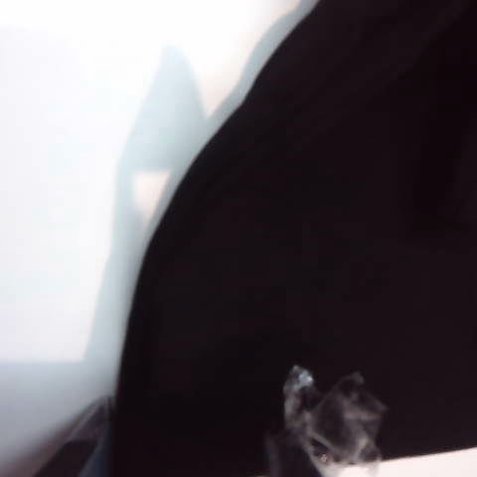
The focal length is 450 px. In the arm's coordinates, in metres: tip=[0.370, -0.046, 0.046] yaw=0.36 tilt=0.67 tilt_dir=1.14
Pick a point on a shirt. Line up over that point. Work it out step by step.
Shirt: at (352, 199)
Going straight down, the gripper lands at: (162, 395)
Error right in the image ~ 0.052 m
Error up in the image ~ 0.049 m
Image right, in the arm's axes = (cos(yaw), sin(yaw)) = (cos(0.36), sin(0.36)) = (0.936, 0.352)
Image up, in the arm's axes = (-sin(yaw), cos(yaw)) = (-0.352, 0.936)
Move = error right * image right + error up * image up = 0.052 * (0.936, 0.352) + 0.049 * (-0.352, 0.936) = (0.031, 0.064) m
New position = tip + move = (0.370, -0.046) + (0.031, 0.064) = (0.401, 0.018) m
Length of the move = sqrt(0.031**2 + 0.064**2) = 0.071 m
Lined up before the move (within 0.02 m)? 0.071 >= 0.02, so no
